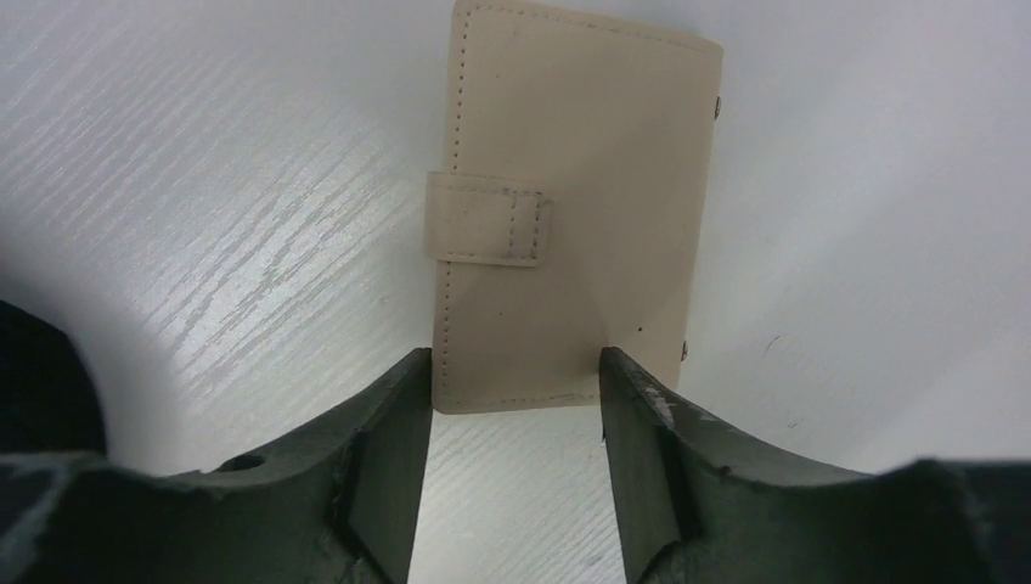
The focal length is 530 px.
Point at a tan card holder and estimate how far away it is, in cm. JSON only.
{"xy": [567, 187], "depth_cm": 13.4}
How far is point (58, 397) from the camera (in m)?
0.138
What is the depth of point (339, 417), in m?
0.094
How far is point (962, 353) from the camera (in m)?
0.189
